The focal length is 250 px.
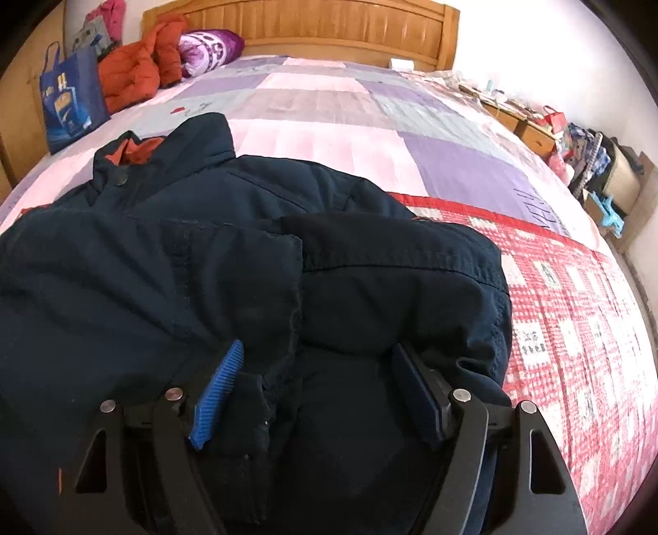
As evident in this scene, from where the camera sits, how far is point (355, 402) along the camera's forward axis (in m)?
0.099

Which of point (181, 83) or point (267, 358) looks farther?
point (181, 83)

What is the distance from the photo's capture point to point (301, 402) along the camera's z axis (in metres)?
0.101

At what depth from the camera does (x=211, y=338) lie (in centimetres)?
11.5

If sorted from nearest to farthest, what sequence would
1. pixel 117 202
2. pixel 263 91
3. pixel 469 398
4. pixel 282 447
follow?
pixel 469 398 → pixel 282 447 → pixel 117 202 → pixel 263 91

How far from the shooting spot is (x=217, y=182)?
0.615 feet

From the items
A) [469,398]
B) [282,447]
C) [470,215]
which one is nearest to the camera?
[469,398]

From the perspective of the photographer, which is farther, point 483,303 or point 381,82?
point 381,82

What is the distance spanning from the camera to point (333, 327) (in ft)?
0.388

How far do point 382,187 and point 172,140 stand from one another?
0.754 ft

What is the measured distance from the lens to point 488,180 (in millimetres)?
312

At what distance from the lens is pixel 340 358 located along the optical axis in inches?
4.65

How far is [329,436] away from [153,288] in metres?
0.113

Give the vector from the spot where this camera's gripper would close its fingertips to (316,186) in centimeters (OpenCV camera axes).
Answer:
(-0.6, -10.9, 6.6)

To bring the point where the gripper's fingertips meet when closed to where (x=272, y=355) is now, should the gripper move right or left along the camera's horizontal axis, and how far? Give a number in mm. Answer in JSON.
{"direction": "left", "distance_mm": 24}

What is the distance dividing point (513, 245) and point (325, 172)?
0.711 feet

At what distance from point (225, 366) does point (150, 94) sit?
1.016 metres

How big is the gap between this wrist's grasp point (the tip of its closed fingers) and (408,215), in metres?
0.124

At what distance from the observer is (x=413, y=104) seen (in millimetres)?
541

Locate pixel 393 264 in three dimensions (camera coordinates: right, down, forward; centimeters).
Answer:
(3.3, -0.6, 11.6)

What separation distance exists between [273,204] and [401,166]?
198mm

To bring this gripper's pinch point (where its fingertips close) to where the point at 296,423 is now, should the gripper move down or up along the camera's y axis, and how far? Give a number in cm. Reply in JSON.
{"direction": "down", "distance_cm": 2.5}

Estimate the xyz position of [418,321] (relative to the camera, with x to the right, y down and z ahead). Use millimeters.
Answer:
(45, 21, 112)

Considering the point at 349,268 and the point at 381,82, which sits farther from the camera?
the point at 381,82

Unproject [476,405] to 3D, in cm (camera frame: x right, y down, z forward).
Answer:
(4.9, 4.2, 6.4)

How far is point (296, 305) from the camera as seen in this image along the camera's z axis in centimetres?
11.7
